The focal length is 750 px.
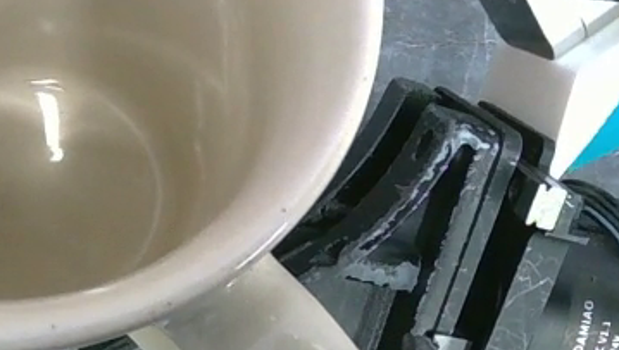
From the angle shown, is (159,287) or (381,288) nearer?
(159,287)

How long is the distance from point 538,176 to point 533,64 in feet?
0.138

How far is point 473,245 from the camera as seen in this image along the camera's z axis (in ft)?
0.535

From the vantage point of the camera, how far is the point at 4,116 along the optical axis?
162mm

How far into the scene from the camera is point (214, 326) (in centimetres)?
10.5

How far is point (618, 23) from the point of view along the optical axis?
17.1 cm

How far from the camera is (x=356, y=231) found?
0.168 metres

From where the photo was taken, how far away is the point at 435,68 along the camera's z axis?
0.916 ft

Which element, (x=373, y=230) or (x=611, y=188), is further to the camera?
(x=611, y=188)

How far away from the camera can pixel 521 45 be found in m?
0.192

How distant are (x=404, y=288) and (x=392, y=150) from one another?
0.044 meters

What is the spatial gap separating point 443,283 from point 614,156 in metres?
0.185

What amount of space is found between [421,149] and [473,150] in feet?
0.047

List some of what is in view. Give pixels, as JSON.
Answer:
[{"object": "mug", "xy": [7, 50]}]

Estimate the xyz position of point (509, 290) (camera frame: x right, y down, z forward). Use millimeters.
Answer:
(45, 26, 163)

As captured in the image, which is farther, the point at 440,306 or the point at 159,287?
the point at 440,306

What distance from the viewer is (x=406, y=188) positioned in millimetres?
163

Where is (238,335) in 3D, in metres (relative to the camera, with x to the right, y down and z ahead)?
(-0.010, 0.023, 0.105)
